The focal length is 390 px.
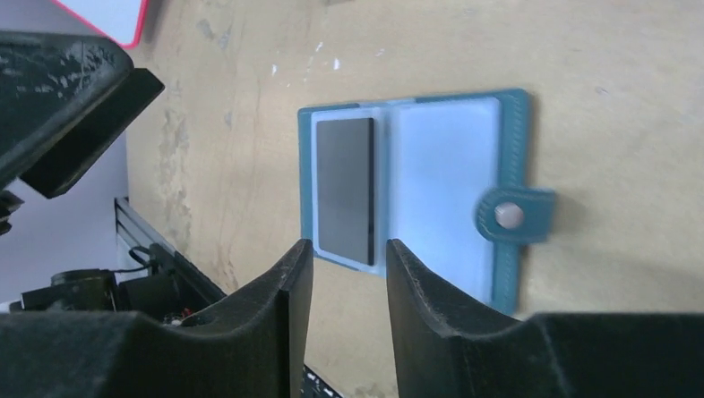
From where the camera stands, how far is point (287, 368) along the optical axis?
8.2cm

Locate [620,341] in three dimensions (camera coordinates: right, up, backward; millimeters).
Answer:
(23, -12, -32)

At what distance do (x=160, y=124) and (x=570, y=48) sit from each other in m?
0.470

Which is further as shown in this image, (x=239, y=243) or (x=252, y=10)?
(x=239, y=243)

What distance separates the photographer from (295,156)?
0.291 meters

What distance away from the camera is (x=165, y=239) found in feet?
1.733

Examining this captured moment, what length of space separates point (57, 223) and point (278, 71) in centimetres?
53.8

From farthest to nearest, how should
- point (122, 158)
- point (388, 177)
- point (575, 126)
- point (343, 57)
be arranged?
point (122, 158), point (343, 57), point (388, 177), point (575, 126)

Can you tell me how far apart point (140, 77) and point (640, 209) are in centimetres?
21.3

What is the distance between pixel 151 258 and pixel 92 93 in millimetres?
471

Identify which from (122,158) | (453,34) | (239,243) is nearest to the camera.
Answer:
(453,34)

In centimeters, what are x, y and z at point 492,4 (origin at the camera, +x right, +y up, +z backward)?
(6.2, 8.7, -17.3)

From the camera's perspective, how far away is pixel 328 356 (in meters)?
0.287

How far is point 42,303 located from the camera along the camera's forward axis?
361 mm

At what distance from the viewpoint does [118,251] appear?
692mm

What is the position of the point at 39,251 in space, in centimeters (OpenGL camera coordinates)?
(-49.4, -8.4, -60.7)

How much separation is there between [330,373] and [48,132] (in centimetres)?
23.8

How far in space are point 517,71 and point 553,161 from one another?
1.64 inches

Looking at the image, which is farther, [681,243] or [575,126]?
[575,126]

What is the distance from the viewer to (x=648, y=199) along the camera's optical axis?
13.9cm

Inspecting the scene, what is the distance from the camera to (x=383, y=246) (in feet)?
0.753

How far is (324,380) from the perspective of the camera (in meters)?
0.294

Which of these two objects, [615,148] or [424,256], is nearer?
[615,148]
